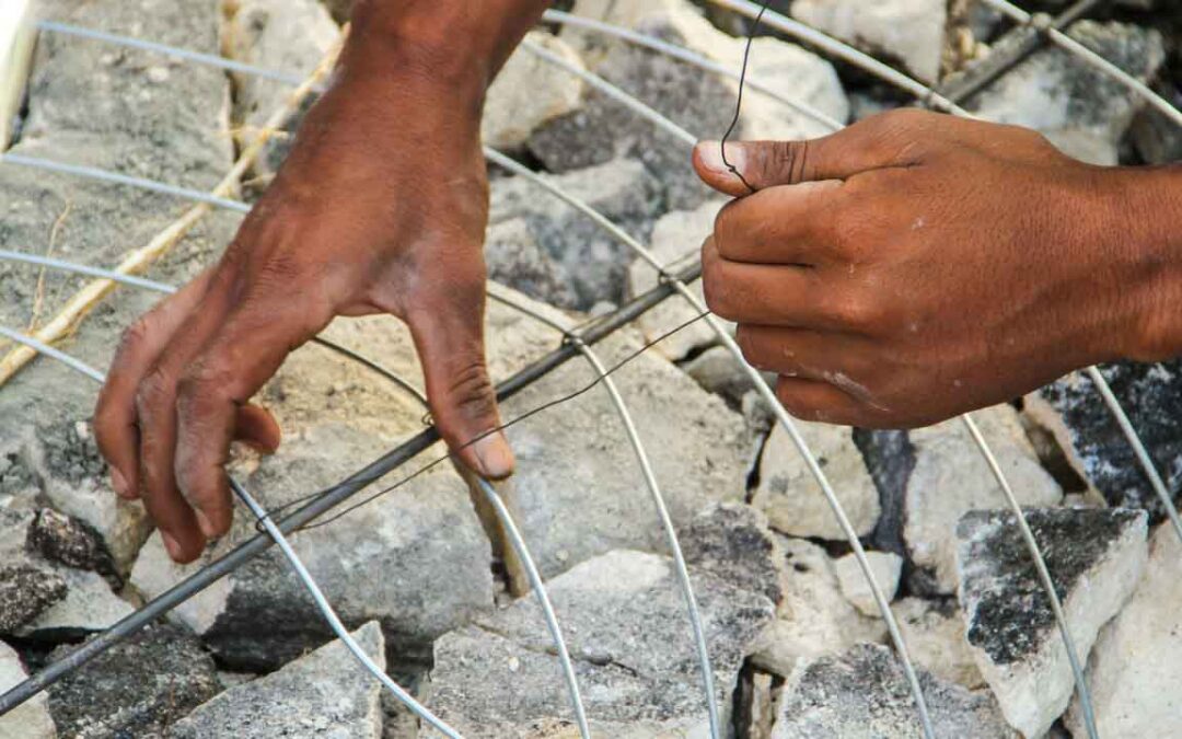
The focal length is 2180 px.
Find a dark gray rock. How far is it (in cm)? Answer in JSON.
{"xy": [603, 654], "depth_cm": 73.1}
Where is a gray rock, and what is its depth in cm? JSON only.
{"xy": [344, 556], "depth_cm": 75.3}
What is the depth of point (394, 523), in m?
0.762
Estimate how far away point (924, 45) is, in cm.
95.4
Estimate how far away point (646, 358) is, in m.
0.841
